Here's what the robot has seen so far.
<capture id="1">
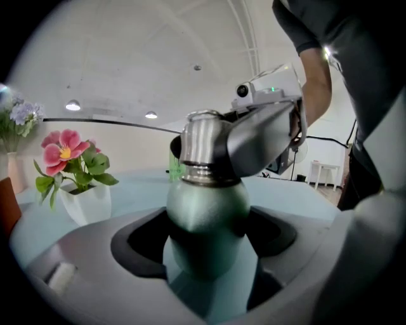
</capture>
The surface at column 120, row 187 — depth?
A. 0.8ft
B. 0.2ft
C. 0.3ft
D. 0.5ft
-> A. 0.8ft
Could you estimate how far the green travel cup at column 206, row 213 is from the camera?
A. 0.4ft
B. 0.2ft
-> B. 0.2ft
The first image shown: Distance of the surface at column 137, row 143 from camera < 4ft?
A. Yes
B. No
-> A. Yes
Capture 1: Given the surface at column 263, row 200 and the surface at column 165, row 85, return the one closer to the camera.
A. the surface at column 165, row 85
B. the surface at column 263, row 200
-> B. the surface at column 263, row 200
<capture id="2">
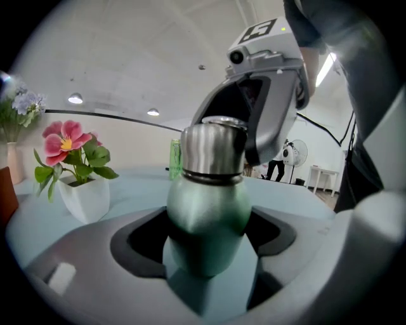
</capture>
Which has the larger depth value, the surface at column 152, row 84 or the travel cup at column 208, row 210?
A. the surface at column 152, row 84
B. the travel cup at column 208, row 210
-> A. the surface at column 152, row 84
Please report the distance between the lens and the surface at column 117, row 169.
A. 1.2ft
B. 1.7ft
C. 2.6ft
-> A. 1.2ft
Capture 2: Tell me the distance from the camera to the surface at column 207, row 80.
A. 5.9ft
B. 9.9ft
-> B. 9.9ft
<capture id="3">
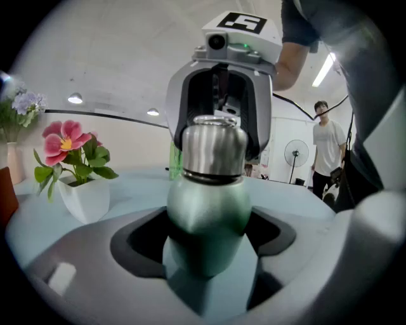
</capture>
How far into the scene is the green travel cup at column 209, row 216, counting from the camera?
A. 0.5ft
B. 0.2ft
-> B. 0.2ft
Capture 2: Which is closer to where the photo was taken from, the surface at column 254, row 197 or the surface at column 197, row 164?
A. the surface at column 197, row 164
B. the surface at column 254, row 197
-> A. the surface at column 197, row 164
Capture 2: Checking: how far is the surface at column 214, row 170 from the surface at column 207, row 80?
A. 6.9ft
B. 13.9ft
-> B. 13.9ft
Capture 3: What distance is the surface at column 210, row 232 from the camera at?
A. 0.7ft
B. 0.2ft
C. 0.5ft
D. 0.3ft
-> B. 0.2ft
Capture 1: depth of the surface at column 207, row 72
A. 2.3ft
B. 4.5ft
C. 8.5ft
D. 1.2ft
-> C. 8.5ft
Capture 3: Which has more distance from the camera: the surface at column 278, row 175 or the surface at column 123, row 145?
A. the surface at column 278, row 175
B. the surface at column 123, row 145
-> A. the surface at column 278, row 175
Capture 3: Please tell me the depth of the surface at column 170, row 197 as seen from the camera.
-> 0.3ft
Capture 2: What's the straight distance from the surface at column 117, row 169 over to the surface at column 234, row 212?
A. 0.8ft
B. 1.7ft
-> B. 1.7ft
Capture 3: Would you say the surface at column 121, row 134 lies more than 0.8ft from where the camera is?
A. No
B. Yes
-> B. Yes
